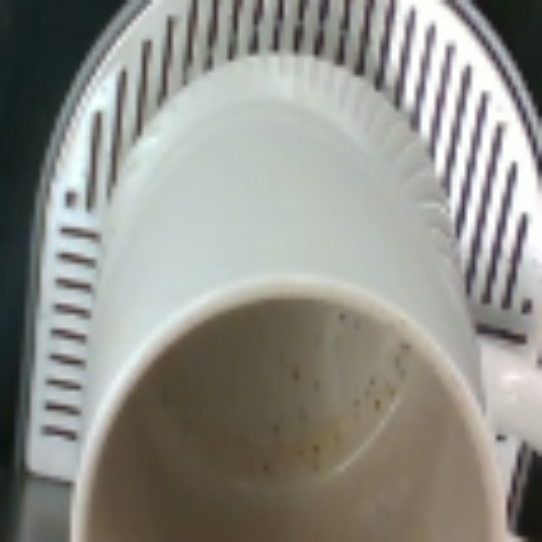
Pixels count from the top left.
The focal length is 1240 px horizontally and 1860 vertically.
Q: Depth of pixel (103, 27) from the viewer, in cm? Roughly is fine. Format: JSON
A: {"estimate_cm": 35}
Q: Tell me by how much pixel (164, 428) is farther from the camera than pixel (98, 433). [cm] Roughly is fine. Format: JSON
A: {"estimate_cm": 8}
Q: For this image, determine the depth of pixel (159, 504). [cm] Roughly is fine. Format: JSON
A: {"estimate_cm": 34}
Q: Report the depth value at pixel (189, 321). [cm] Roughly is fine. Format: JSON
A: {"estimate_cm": 26}
